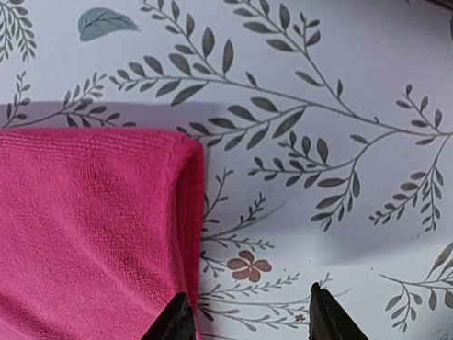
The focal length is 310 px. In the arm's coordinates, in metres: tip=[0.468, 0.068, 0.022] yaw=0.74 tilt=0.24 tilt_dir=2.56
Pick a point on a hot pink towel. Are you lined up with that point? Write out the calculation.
Hot pink towel: pixel (77, 221)
Going straight down, the gripper lands at: (254, 279)
Offset right in the picture: about -0.060 m
Offset up in the picture: about 0.026 m
Picture right, in the arm's axes = (cos(yaw), sin(yaw)) = (cos(0.74), sin(0.74)) = (0.738, 0.674)
Picture up, in the arm's axes = (-sin(yaw), cos(yaw)) = (-0.674, 0.738)
Move = offset right * picture right + offset up * picture up = -0.060 * (0.738, 0.674) + 0.026 * (-0.674, 0.738) = (-0.062, -0.021) m
Goal = tip + move = (0.468, 0.068) + (-0.062, -0.021) = (0.406, 0.047) m
Length of the move = sqrt((-0.062)^2 + (-0.021)^2) = 0.065 m
Lined up (within 0.02 m)? 0.065 >= 0.02, so no
